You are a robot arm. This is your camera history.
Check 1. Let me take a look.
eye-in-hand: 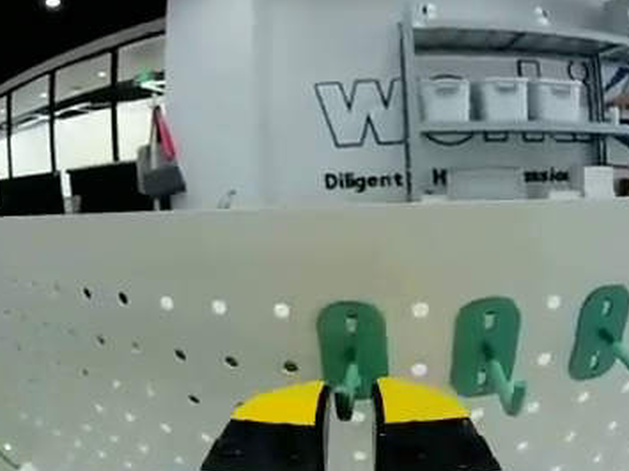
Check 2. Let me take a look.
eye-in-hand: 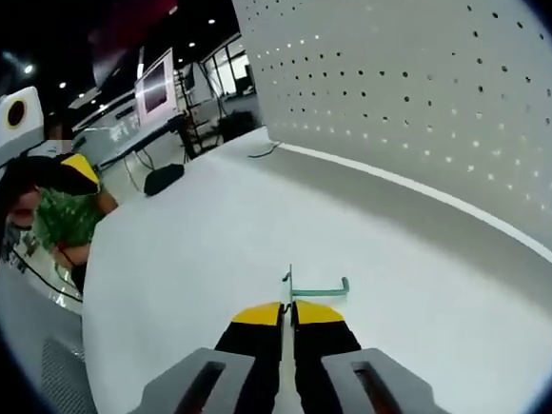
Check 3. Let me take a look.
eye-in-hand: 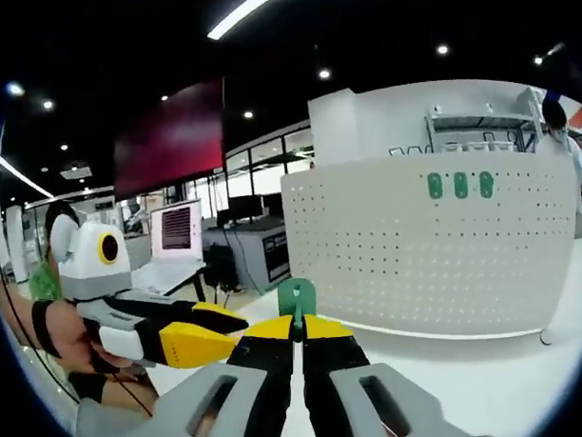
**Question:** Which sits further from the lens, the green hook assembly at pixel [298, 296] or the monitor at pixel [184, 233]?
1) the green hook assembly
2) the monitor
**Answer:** 2

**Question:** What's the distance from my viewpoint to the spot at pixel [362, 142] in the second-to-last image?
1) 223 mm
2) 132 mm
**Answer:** 1

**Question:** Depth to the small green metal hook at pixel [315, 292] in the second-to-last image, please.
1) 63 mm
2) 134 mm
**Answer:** 2

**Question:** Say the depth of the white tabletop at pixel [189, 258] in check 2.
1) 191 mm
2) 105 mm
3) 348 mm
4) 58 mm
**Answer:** 1

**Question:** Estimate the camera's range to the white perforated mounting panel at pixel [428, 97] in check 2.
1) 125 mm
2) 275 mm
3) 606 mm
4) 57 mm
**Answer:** 1

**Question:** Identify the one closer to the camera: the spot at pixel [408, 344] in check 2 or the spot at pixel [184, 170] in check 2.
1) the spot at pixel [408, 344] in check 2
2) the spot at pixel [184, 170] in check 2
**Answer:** 1

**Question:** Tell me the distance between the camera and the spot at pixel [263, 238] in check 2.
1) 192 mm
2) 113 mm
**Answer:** 1

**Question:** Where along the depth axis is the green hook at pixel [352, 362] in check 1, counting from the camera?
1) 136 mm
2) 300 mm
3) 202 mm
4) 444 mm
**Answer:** 1

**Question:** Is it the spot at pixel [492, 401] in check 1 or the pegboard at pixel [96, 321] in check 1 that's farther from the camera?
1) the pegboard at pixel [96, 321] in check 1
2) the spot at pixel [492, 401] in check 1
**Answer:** 1

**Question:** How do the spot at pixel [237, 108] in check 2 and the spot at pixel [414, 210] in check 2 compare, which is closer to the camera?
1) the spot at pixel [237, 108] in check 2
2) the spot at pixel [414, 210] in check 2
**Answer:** 2

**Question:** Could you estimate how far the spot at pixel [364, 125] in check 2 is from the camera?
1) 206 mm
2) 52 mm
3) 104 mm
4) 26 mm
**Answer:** 1

